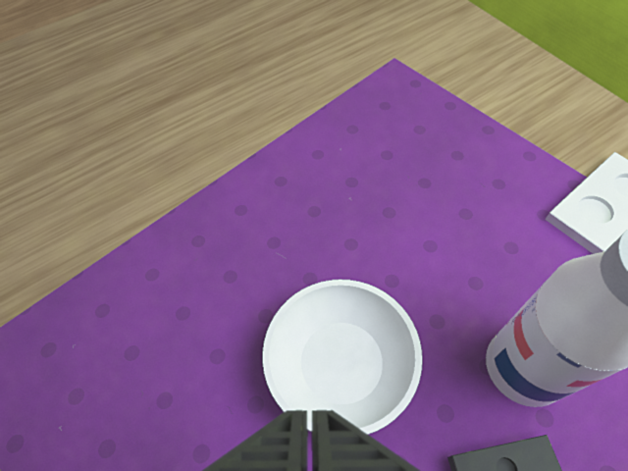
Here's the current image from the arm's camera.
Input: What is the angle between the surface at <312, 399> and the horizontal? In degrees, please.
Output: 36
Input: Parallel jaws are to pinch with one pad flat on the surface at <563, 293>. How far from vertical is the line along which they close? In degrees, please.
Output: 70
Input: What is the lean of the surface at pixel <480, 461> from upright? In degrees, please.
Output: 90
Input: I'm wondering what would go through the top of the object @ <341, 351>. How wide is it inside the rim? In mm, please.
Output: 79
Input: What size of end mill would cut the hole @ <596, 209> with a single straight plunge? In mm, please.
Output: 23
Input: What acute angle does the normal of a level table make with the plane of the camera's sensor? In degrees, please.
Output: 59
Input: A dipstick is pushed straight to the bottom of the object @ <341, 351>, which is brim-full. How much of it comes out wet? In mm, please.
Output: 20
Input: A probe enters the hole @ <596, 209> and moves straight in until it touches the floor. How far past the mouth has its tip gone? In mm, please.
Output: 4
